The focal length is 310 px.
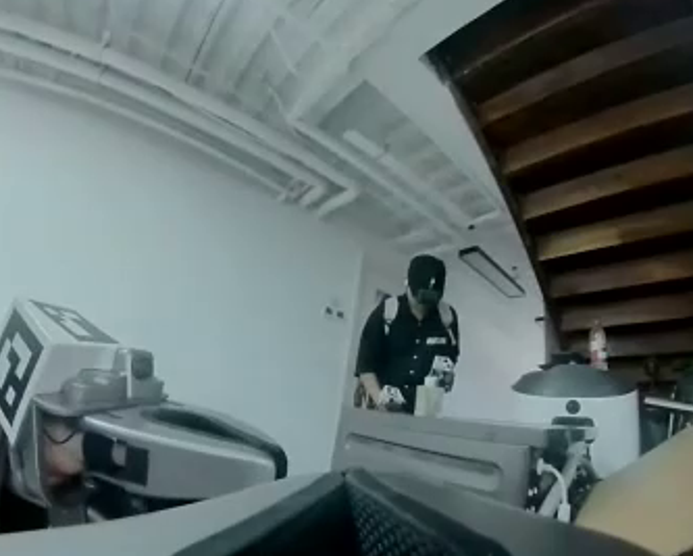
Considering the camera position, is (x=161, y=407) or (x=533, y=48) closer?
(x=161, y=407)

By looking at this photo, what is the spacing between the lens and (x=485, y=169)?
1851mm

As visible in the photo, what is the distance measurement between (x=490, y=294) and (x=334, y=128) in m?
2.549

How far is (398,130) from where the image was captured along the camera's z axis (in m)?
1.976

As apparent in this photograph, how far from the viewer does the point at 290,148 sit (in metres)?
1.840

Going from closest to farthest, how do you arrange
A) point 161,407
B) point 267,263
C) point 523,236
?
point 161,407, point 523,236, point 267,263

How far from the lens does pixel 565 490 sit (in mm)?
383

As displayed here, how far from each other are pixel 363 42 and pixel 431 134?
0.653 m

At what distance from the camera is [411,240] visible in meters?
2.823

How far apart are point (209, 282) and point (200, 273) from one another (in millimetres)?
69

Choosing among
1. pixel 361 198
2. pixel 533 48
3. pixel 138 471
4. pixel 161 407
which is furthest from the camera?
pixel 361 198

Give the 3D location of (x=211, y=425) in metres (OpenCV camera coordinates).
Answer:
(-0.084, 0.090, 0.173)

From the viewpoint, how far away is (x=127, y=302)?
1.491 meters

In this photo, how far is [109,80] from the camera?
1425 mm

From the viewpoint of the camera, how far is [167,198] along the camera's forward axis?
5.771ft

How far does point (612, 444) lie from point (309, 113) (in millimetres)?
2101

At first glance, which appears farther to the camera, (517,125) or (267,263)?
(267,263)

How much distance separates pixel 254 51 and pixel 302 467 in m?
2.532

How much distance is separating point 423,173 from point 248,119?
1.284m

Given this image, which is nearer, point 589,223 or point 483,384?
point 589,223

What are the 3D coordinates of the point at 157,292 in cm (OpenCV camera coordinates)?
(-104.7, 6.2, 159.5)

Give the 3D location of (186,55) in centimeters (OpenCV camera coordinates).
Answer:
(-95.0, -136.5, 160.9)

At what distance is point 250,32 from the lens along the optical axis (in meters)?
1.485
